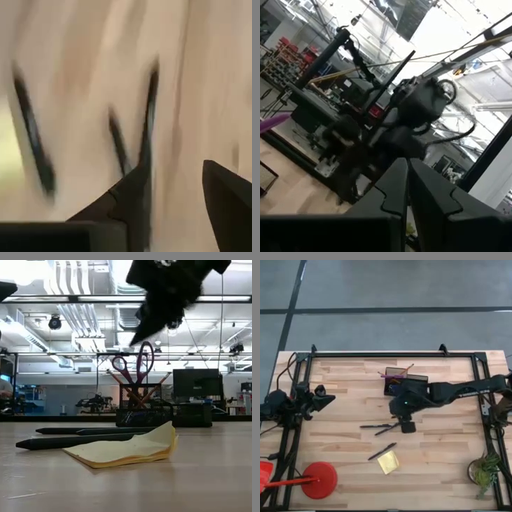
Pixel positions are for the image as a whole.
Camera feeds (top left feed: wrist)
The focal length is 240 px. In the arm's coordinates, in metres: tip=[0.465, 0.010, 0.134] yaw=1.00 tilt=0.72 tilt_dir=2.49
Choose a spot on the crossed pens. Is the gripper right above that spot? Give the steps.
Crossed pens: at (147, 118)
Going straight down, the gripper lands at: (159, 202)
Gap right in the image ≈ -0.014 m
Gap up in the image ≈ 0.091 m
Image right, in the arm's axes = (cos(yaw), sin(yaw)) = (cos(1.00), sin(1.00)) = (0.540, 0.841)
Image up, in the arm's axes = (-sin(yaw), cos(yaw)) = (-0.841, 0.540)
Move = gap right * image right + gap up * image up = -0.014 * (0.540, 0.841) + 0.091 * (-0.841, 0.540) = (-0.084, 0.037) m
Target = tip + move = (0.465, 0.010) + (-0.084, 0.037) = (0.381, 0.047) m
Distance to move = sqrt((-0.084)^2 + 0.037^2) = 0.092 m
Lined up (within 0.02 m)? 0.092 >= 0.02, so no
